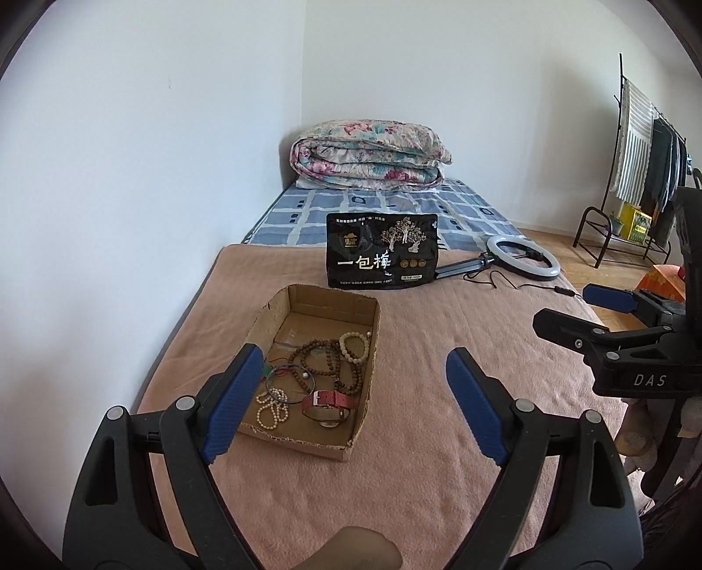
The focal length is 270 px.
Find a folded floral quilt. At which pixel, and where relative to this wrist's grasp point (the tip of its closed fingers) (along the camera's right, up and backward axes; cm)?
[369,154], offset (7.7, 58.6, -100.3)

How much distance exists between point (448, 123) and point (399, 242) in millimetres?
1361

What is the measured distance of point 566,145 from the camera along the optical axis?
1.40 m

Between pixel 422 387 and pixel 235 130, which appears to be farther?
pixel 235 130

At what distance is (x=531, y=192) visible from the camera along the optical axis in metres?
1.65

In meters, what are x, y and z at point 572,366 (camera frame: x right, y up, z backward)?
(0.421, -0.173, -0.368)

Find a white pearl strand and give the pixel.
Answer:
(272,410)

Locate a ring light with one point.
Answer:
(524, 261)

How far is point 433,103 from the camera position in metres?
1.37

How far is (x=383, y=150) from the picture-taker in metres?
1.11

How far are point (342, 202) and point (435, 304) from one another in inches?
25.81

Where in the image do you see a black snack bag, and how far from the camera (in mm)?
(382, 252), 549 mm

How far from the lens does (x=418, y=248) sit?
1.825 ft

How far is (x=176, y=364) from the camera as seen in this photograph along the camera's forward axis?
0.36 metres

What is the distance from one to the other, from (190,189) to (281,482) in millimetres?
550

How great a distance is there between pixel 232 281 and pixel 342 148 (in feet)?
2.72

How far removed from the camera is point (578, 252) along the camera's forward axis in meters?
1.54

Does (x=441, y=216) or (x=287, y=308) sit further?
(x=441, y=216)

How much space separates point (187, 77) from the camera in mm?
356

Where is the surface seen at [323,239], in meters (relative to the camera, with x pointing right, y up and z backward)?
(-0.081, 0.105, -0.765)

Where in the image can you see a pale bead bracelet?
(353,347)

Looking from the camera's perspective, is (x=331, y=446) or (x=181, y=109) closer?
(x=331, y=446)

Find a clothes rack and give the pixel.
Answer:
(604, 228)
